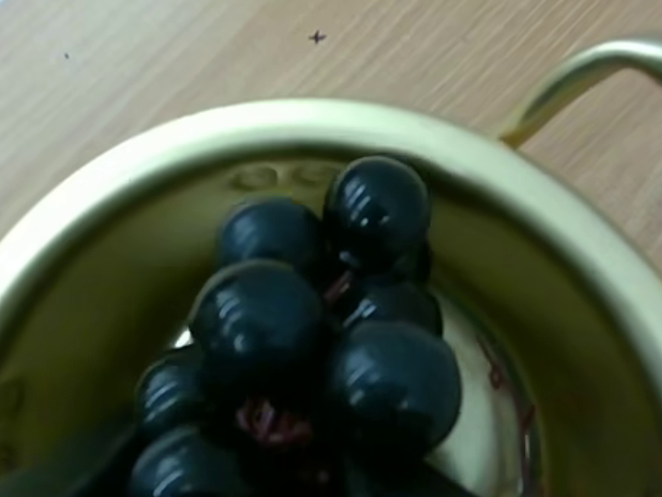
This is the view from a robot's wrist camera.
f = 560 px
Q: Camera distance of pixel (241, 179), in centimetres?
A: Close to 12.2 cm.
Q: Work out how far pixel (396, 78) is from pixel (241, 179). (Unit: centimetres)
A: Close to 9.1 cm.
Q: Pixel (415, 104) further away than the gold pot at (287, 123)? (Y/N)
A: Y
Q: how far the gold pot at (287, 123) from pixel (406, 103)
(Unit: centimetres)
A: I'd say 8.6 cm.
